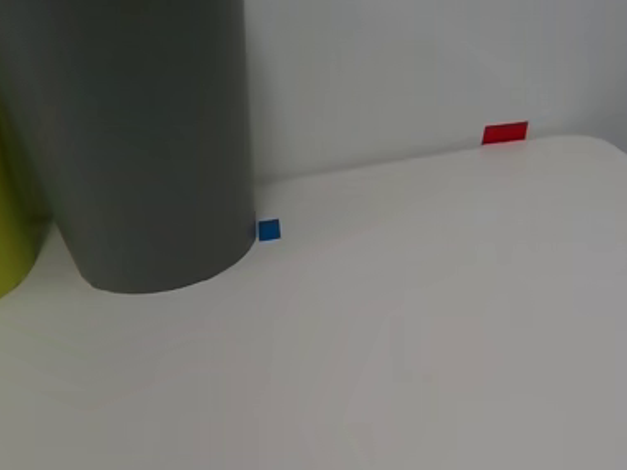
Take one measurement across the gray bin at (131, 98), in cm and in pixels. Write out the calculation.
Actual size ≈ 16.7 cm
Opposite edges: (12, 131), (246, 103)
Size in pixels = √((246 − 12)² + (131 − 103)²) = 236 px
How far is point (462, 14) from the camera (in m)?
0.571
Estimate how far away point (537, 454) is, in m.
0.317
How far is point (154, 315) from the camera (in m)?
0.474
